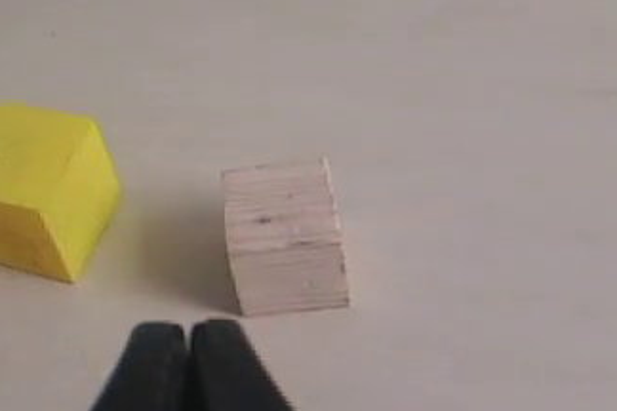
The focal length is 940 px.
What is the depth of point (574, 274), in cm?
42.1
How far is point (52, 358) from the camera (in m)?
0.446
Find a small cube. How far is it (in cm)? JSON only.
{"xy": [282, 223], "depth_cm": 41.1}
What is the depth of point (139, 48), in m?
0.586
